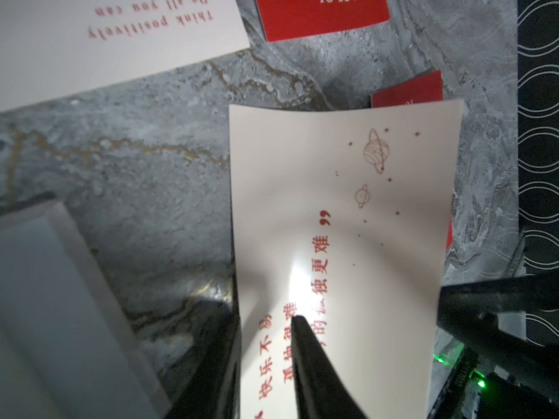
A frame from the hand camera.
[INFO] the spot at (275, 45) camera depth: 96 mm
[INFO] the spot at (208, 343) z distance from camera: 91 mm
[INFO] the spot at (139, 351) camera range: 76 mm
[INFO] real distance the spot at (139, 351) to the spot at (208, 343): 24 mm
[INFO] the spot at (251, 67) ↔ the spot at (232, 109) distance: 18 mm
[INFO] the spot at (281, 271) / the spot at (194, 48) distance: 88 mm
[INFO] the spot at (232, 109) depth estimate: 87 mm
